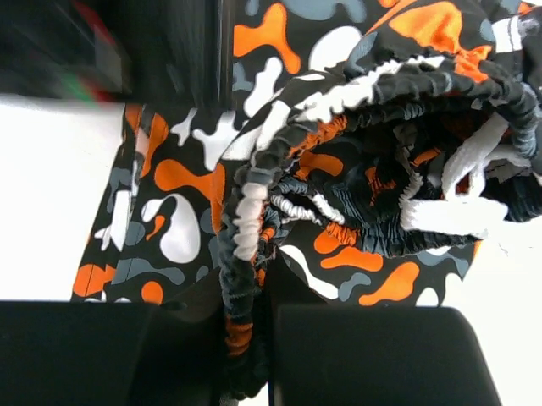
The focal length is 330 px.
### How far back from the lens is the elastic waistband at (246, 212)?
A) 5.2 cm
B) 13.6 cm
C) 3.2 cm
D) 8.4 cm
D

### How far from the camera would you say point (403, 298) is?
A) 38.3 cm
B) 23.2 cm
B

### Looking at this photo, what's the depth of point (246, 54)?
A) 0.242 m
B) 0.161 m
A

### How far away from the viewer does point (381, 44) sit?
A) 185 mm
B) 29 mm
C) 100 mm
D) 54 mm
C

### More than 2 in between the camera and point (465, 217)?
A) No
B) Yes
B

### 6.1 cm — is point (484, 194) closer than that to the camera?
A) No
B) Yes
A

